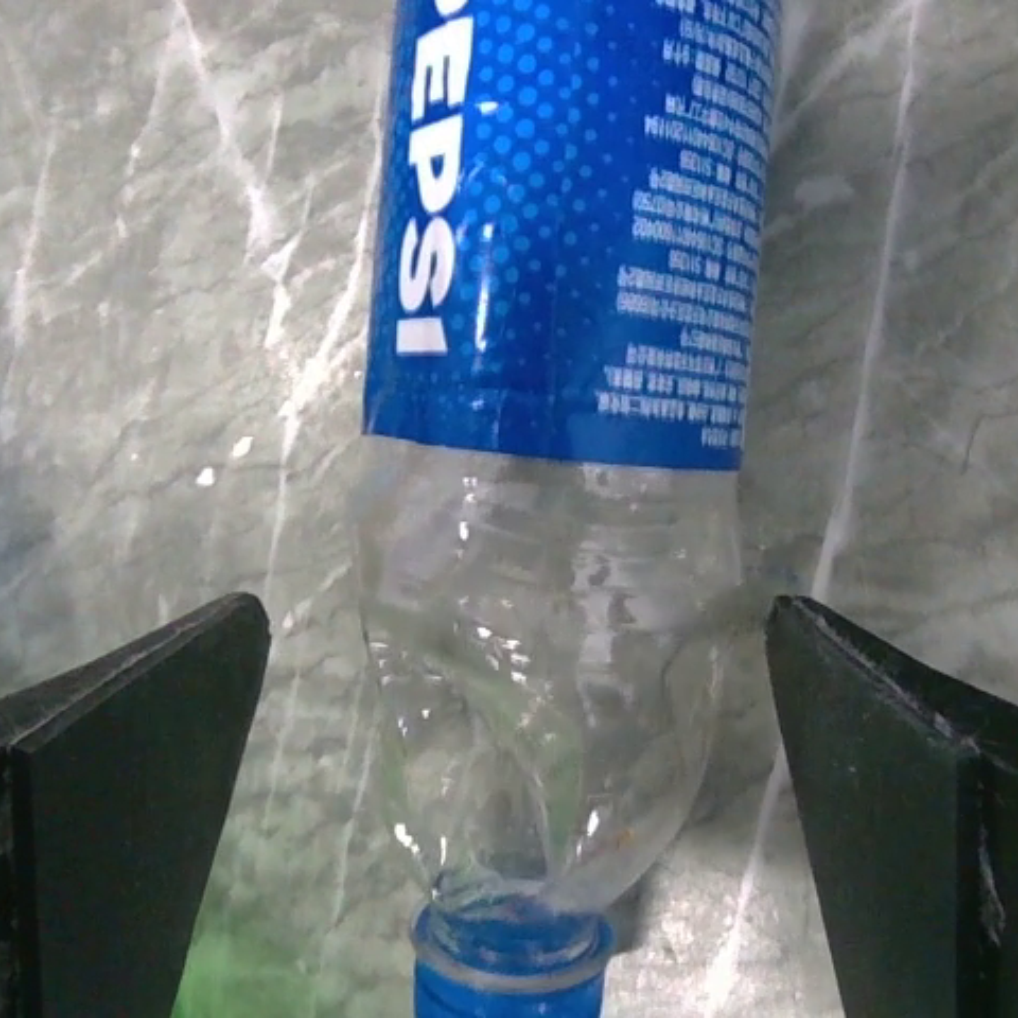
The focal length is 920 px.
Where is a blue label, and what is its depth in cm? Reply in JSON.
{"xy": [577, 107], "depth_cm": 10.6}
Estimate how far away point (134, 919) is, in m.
0.10
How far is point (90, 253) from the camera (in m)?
0.20
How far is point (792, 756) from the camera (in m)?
0.14
